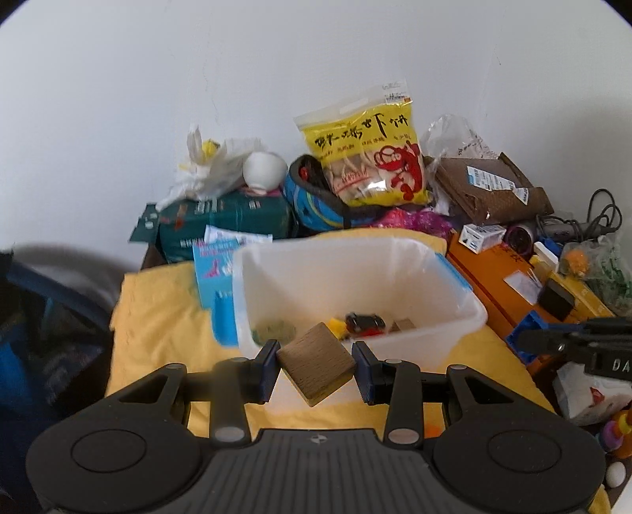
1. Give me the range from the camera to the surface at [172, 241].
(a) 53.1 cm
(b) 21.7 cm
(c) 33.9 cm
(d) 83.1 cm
(a) 53.1 cm
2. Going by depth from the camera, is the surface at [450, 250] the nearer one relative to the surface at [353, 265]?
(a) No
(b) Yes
(a) No
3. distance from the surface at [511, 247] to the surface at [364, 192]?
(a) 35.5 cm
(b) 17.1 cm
(a) 35.5 cm
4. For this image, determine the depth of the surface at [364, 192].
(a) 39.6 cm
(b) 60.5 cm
(b) 60.5 cm
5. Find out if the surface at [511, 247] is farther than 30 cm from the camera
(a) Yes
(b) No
(a) Yes
